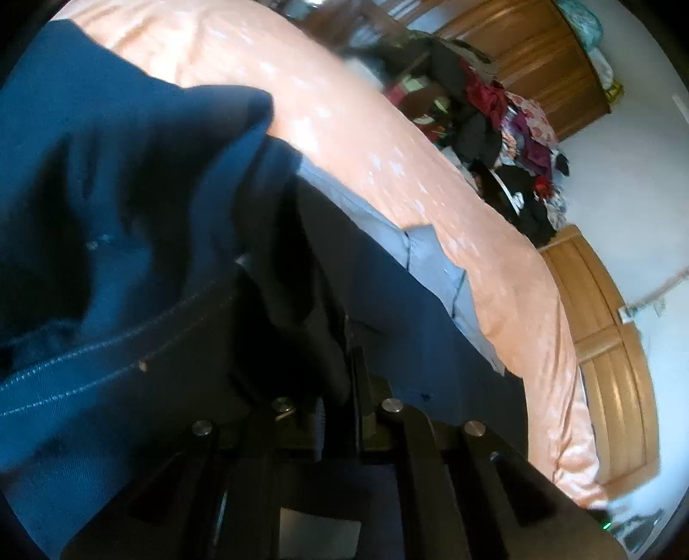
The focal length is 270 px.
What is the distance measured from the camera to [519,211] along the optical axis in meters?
1.229

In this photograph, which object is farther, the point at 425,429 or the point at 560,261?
the point at 560,261

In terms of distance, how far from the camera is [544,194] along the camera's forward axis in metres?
1.267

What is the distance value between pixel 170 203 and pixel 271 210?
65 millimetres

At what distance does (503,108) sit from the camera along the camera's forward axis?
109.7cm

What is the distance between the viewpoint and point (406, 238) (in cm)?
29.7

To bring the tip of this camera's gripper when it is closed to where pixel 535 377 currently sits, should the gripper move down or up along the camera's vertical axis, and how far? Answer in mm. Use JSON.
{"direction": "down", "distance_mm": 194}

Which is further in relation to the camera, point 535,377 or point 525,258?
point 525,258

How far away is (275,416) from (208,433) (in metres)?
0.022

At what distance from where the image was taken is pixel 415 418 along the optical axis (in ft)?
0.238

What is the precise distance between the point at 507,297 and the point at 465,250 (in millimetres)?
207

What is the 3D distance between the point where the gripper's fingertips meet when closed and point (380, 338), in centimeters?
6.3

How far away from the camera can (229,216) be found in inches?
5.28

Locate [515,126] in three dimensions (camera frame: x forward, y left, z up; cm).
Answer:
(119.3, -109.8, 102.7)

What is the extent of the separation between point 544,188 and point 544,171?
0.144 m

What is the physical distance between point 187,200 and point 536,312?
37.99 inches

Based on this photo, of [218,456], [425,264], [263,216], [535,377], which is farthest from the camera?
[535,377]

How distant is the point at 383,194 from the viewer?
0.350 metres

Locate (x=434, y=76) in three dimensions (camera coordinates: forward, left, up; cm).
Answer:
(100.5, -47.9, 111.5)

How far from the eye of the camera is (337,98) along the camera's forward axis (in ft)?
1.417

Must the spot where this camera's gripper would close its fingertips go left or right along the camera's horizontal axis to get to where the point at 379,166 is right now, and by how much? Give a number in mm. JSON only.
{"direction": "right", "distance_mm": 58}

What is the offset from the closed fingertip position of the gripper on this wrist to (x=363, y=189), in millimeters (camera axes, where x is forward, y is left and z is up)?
(182, -26, 157)

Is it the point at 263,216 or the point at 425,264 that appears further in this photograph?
the point at 425,264

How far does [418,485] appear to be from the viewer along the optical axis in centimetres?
4.6

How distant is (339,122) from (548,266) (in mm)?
1487

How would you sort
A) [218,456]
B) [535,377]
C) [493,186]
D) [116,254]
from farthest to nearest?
[493,186]
[535,377]
[116,254]
[218,456]

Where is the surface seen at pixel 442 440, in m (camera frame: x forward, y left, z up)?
(0.064, -0.029, -0.044)
